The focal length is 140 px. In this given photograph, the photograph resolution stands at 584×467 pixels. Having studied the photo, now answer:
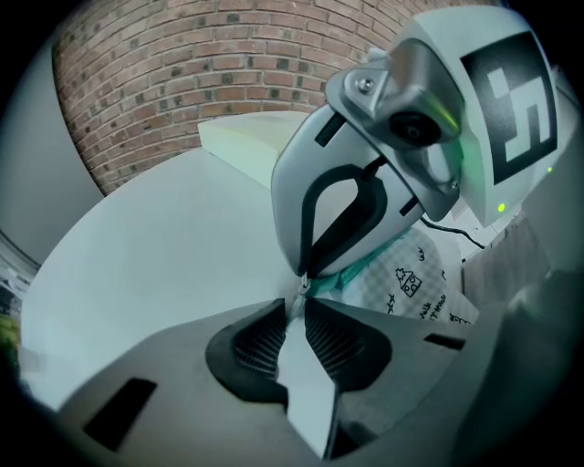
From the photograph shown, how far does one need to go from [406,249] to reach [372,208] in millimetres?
79

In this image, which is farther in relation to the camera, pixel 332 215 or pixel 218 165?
pixel 218 165

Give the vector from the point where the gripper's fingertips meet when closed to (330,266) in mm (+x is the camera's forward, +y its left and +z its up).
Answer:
(7, -25, 23)

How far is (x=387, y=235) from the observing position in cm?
10.1

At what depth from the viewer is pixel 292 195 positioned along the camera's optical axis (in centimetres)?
9.2

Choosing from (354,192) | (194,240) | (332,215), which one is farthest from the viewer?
(354,192)

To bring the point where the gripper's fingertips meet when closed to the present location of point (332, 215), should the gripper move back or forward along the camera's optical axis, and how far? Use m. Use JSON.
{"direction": "forward", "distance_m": 0.070}

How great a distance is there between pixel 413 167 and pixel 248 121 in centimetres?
26.5

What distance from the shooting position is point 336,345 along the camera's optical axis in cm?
4.8

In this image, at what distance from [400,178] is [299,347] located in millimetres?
147

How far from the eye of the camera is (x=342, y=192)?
0.213 metres

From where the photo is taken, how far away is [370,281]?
109mm

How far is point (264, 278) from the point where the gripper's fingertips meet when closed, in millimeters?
38

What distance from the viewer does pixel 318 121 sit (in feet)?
0.218

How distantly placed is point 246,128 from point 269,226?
0.163 metres

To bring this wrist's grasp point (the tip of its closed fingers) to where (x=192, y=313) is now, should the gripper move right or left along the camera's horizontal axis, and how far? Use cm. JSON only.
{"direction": "left", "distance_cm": 9.6}

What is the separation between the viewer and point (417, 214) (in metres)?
0.090

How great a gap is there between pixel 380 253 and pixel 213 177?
25.7 centimetres

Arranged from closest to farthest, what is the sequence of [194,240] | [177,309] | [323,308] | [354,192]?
[323,308] < [177,309] < [194,240] < [354,192]

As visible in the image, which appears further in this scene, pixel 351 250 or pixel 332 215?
pixel 332 215

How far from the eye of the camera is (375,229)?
99 mm

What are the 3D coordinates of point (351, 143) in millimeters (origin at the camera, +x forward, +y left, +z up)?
(71, -35, 53)

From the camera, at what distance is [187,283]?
0.108 metres

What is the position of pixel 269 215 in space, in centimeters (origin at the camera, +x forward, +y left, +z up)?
(16.6, 2.9, 2.0)

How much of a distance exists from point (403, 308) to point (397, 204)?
0.289 ft

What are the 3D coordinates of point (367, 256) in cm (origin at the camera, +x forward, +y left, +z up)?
(11.9, -6.9, -2.3)

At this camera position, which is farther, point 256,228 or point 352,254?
point 256,228
